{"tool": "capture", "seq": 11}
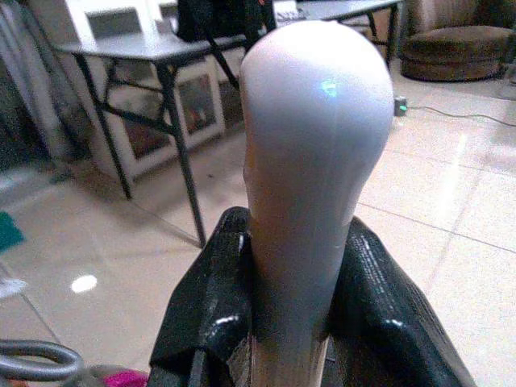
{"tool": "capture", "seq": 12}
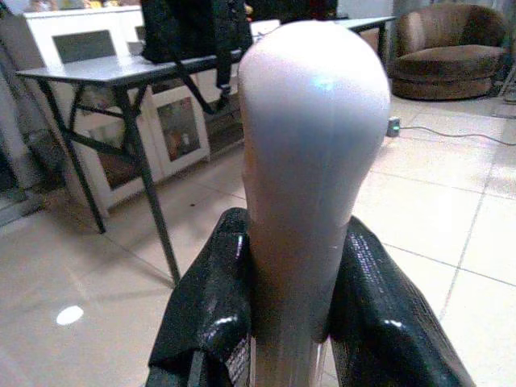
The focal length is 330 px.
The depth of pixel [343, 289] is 6.5cm.
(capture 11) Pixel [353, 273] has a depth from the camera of 6.4cm.
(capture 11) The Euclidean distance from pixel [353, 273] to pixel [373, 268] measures 0.4cm.
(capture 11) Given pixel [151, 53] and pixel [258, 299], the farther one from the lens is pixel [151, 53].
